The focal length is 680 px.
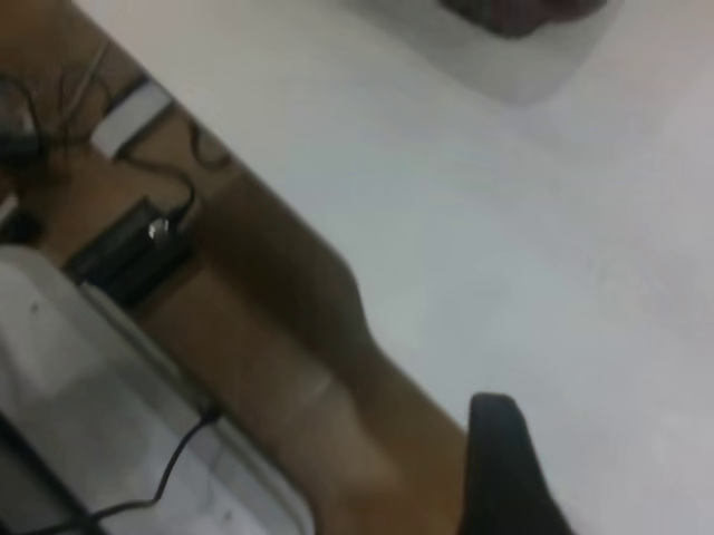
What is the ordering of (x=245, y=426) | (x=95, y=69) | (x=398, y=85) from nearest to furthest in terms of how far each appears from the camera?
1. (x=398, y=85)
2. (x=245, y=426)
3. (x=95, y=69)

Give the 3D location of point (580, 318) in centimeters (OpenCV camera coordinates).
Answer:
(13.6, 2.7, 40.6)

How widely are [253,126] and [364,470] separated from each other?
2.685 feet

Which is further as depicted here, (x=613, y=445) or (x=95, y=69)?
(x=95, y=69)

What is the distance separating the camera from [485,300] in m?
0.408

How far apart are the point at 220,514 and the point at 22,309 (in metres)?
0.294

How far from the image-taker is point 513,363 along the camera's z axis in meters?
0.399

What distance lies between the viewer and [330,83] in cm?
43.6

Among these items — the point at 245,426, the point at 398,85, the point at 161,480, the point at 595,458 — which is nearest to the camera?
the point at 595,458

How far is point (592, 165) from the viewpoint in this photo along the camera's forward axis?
0.426m

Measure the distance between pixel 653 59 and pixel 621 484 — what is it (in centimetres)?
26.6

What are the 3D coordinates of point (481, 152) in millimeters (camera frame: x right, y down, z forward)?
(82, -76, 427)

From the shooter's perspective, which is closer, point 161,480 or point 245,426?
point 161,480

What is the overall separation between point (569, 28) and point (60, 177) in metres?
1.054

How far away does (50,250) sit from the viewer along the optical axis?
1.221 meters

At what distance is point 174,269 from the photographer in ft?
4.000

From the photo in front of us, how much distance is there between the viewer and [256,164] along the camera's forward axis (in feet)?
1.397

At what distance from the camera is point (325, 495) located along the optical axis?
1.121 meters

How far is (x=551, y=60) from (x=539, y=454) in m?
0.247

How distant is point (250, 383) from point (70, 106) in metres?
0.620

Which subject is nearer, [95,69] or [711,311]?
[711,311]

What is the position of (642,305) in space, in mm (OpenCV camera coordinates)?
(173, 20, 408)

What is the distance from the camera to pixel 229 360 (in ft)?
3.859
